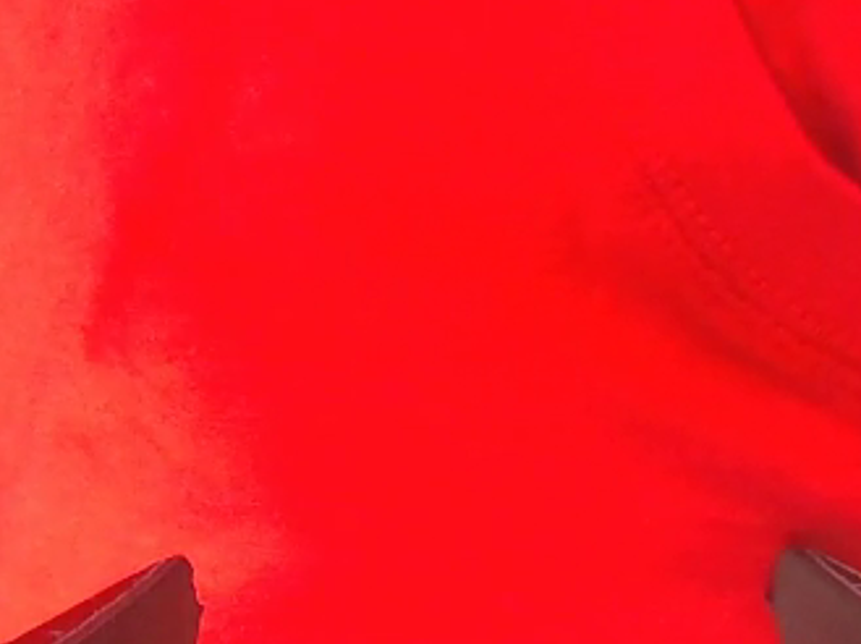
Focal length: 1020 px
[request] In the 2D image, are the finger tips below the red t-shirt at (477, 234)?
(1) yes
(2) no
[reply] 1
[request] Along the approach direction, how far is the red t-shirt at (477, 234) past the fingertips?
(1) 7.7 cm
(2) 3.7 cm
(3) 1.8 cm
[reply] 2
